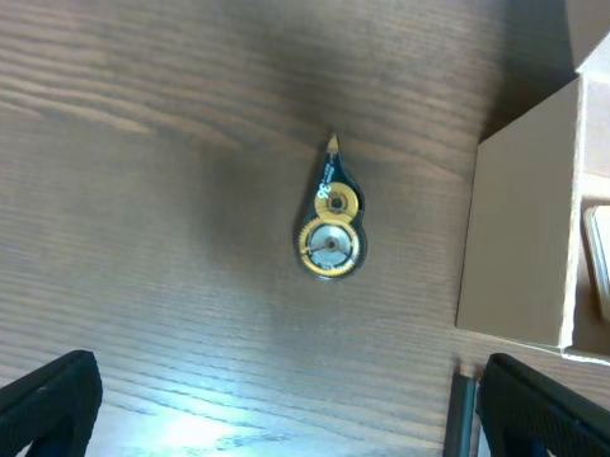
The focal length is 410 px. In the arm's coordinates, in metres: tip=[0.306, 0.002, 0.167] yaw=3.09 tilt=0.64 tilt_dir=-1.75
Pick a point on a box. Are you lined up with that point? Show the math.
Box: pixel (595, 150)
Where the gripper would land, going straight down: (259, 329)
Gap right in the image ≈ 0.218 m
Gap up in the image ≈ 0.117 m
Image right, in the arm's axes = (cos(yaw), sin(yaw)) = (cos(3.09), sin(3.09)) = (-0.999, 0.052)
Image up, in the arm's axes = (-sin(yaw), cos(yaw)) = (-0.052, -0.999)
Move = gap right · image right + gap up · image up = 0.218 · (-0.999, 0.052) + 0.117 · (-0.052, -0.999) = (-0.224, -0.106) m
Goal = tip + move = (0.306, 0.002) + (-0.224, -0.106) = (0.082, -0.104) m
Length of the move = √((-0.224)² + (-0.106)²) = 0.248 m
Lined up (within 0.02 m)? 0.248 ≥ 0.02, so no
